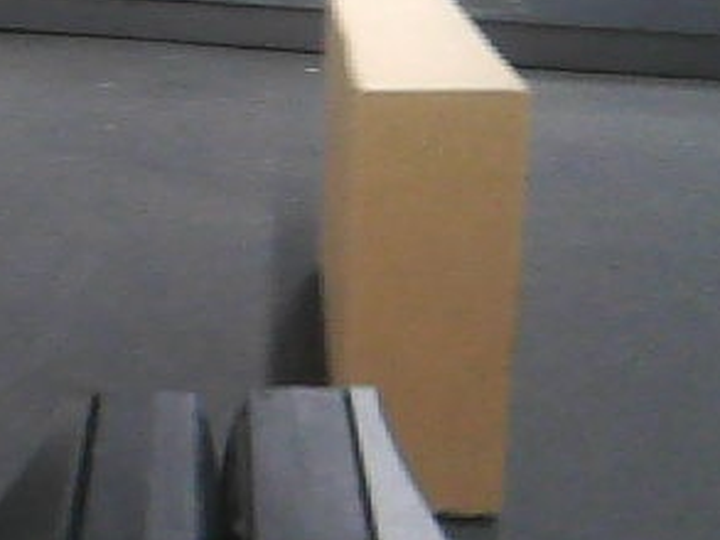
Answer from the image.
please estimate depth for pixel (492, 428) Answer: ~16.6 in
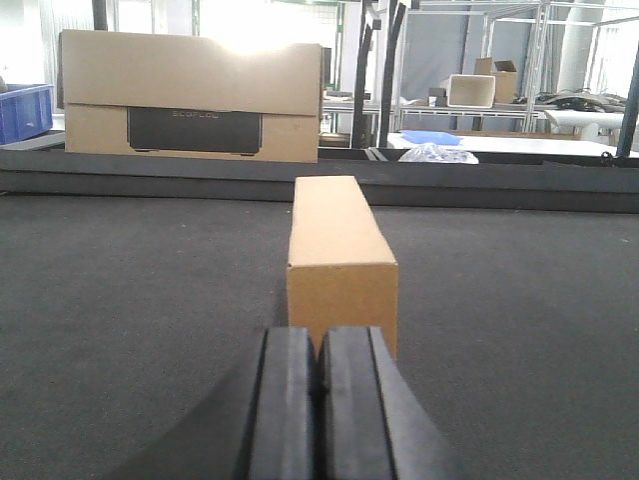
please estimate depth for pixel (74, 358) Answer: ~16.6 in
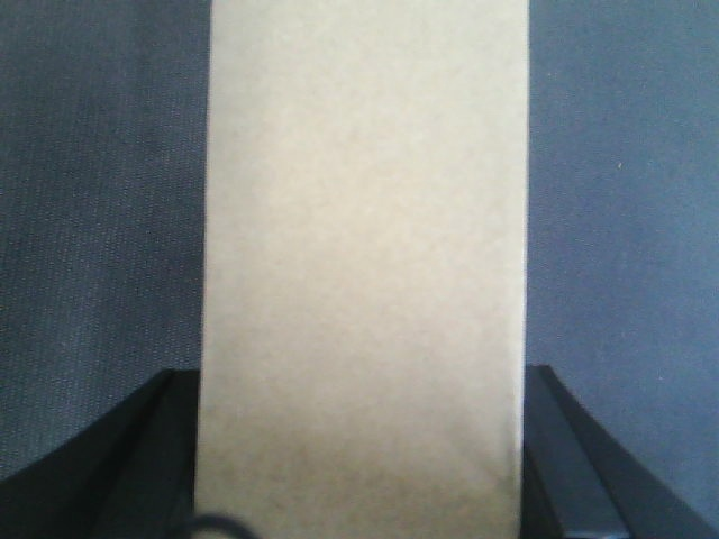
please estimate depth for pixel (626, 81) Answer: ~14.2 in
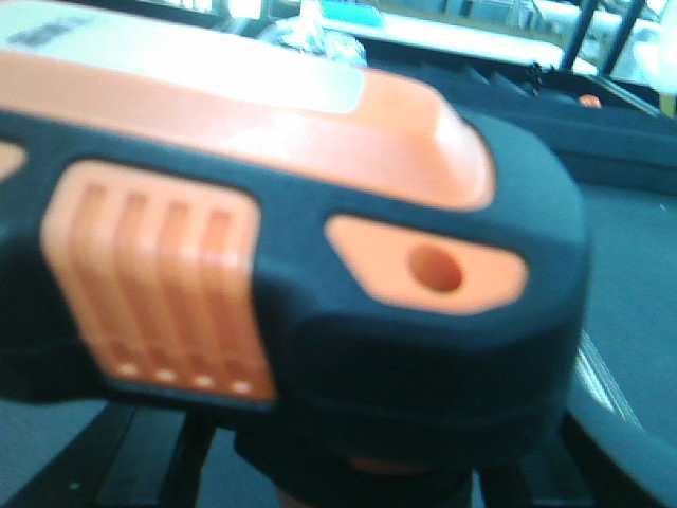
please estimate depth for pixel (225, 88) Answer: ~2.5 in
